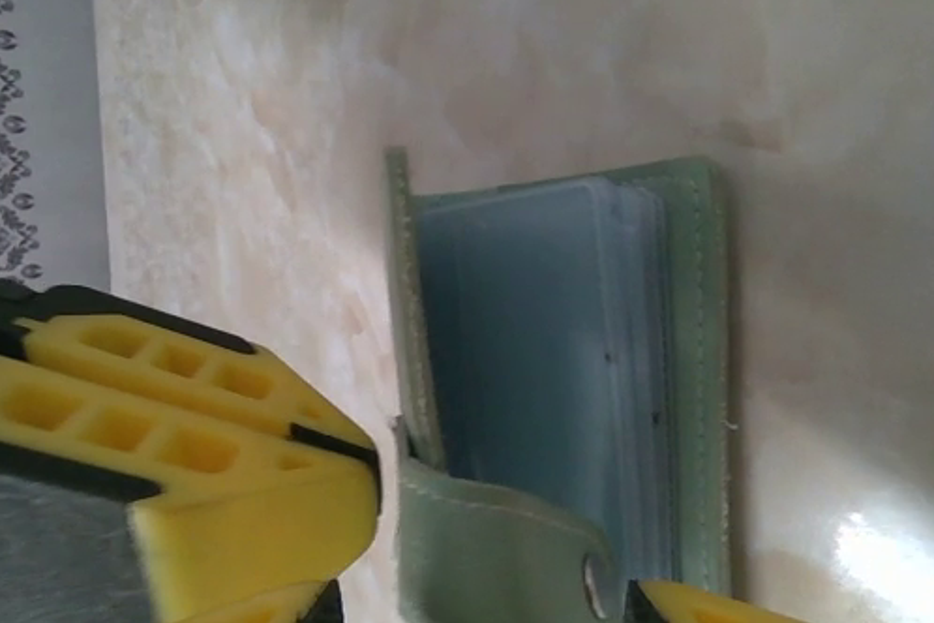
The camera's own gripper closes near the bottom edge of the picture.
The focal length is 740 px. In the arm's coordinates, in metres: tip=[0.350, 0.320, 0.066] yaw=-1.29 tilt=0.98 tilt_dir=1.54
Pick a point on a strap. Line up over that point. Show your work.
Strap: pixel (509, 563)
Spot straight below the gripper: (718, 522)
Error right in the image: about -0.011 m
Error up in the image: about -0.001 m
Image right, in the arm's axes = (cos(yaw), sin(yaw)) = (cos(-1.29), sin(-1.29)) = (0.277, -0.961)
Image up, in the arm's axes = (-sin(yaw), cos(yaw)) = (0.961, 0.277)
Move = error right * image right + error up * image up = -0.011 * (0.277, -0.961) + (-0.001) * (0.961, 0.277) = (-0.004, 0.010) m
Target = tip + move = (0.350, 0.320) + (-0.004, 0.010) = (0.346, 0.330) m
Distance to move = sqrt((-0.004)^2 + 0.010^2) = 0.011 m
Lined up before moving (within 0.02 m)? 0.011 < 0.02, so yes
